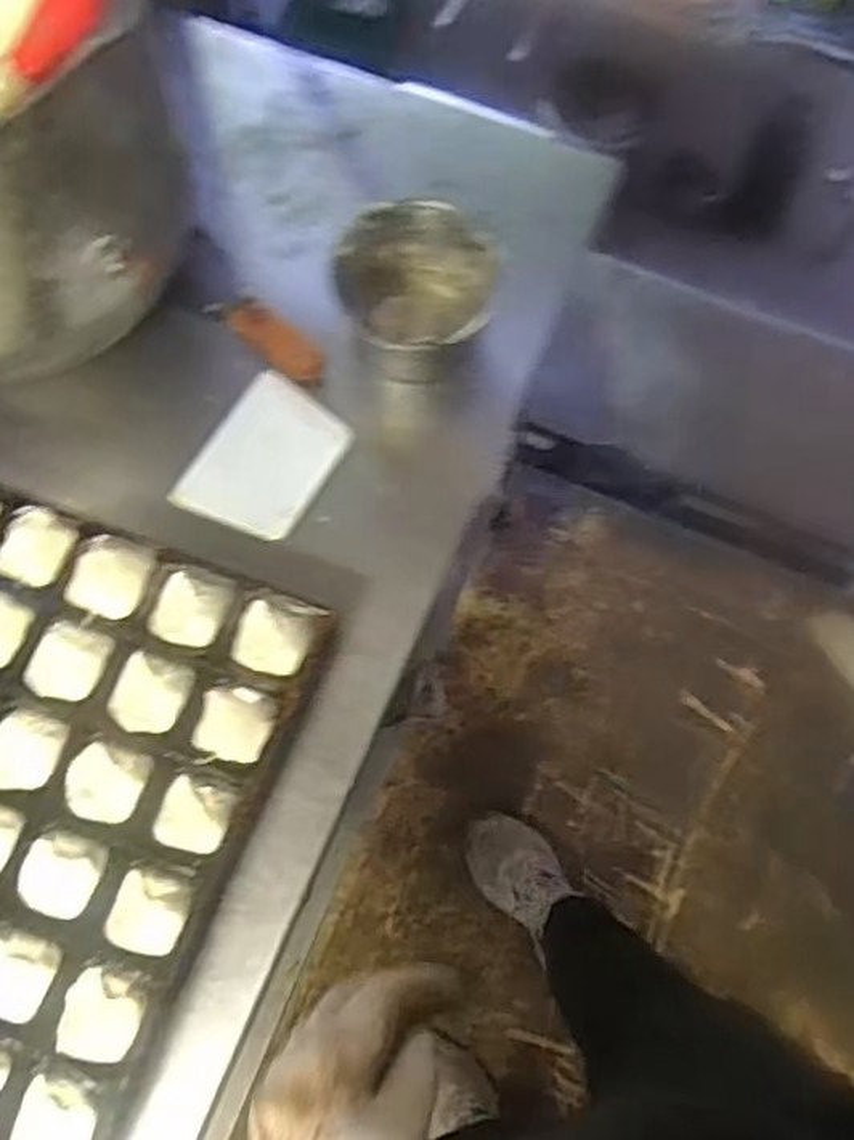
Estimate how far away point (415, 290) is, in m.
0.70
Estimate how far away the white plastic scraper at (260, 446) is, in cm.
73.1
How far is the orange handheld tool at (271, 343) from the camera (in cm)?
77.4
